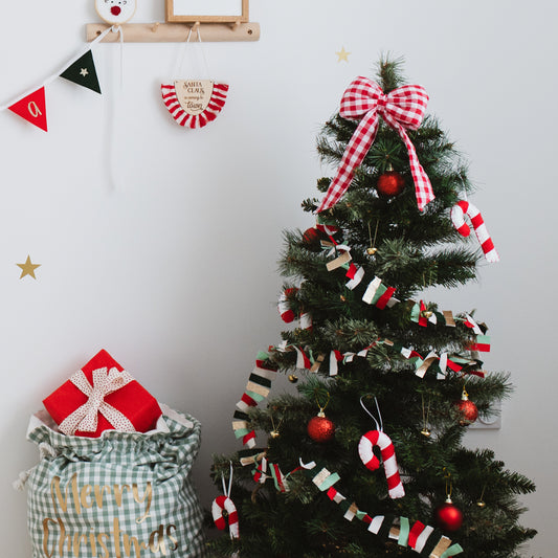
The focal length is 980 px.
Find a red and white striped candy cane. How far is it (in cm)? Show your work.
Location: (227, 508)
Opposite edges: (230, 462), (231, 538)
Size in the image = √((231 - 230)² + (538 - 462)²) = 76 px
Real size ≈ 17.2 cm
Distance from the camera = focal length · real size / size in the image = 980 · 17.2 / 76 = 221.8 cm
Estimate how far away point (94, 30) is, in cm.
236.2
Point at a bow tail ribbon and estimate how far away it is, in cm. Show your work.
Location: (351, 159)
Opposite edges: (318, 213), (375, 111)
Size in the image = √((375 - 318)² + (213 - 111)²) = 117 px
Real size ≈ 24.4 cm
Distance from the camera = focal length · real size / size in the image = 980 · 24.4 / 117 = 204.4 cm
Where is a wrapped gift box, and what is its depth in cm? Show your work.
Location: (116, 399)
Opposite edges: (50, 394), (158, 405)
Size in the image = √((158 - 50)² + (405 - 394)²) = 109 px
Real size ≈ 25.7 cm
Distance from the camera = focal length · real size / size in the image = 980 · 25.7 / 109 = 231.1 cm
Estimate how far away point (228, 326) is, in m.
2.495
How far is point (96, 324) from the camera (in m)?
2.463
